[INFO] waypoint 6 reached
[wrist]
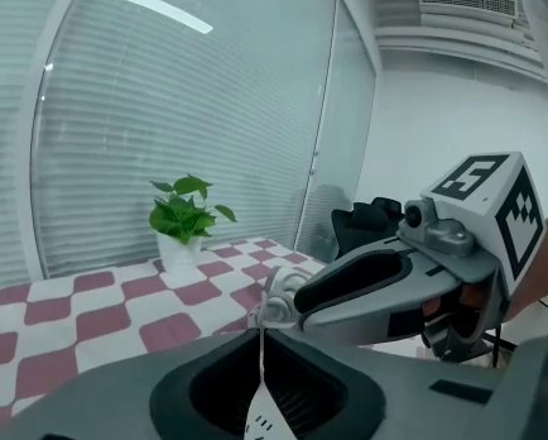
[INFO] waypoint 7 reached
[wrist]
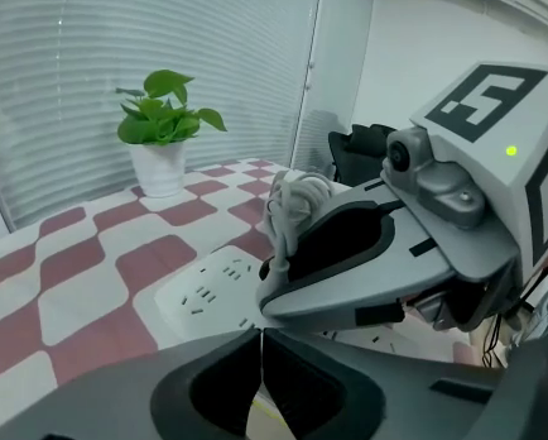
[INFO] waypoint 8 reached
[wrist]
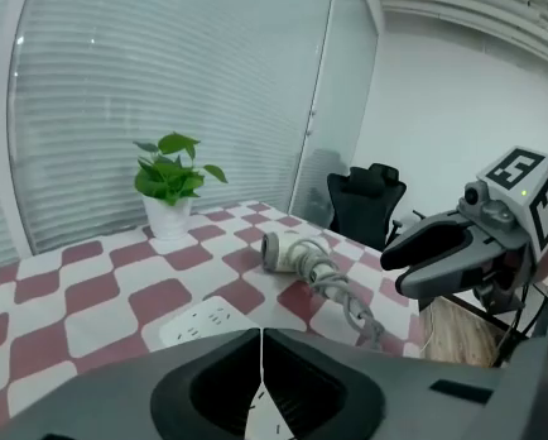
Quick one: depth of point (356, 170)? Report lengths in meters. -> Approximately 1.194 m.
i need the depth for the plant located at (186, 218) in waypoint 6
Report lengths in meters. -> Approximately 0.380 m.
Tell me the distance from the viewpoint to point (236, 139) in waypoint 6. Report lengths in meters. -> Approximately 0.612 m.
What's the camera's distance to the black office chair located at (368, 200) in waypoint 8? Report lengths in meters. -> Approximately 1.273 m.
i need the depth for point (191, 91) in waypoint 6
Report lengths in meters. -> Approximately 0.444 m.
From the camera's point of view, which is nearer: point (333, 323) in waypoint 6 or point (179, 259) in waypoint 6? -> Point (333, 323) in waypoint 6.
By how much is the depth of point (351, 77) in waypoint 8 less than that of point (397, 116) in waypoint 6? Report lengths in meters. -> 0.537 m.
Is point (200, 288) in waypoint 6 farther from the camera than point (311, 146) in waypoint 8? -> No.
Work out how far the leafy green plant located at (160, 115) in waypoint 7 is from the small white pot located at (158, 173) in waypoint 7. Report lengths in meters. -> Approximately 0.099 m.
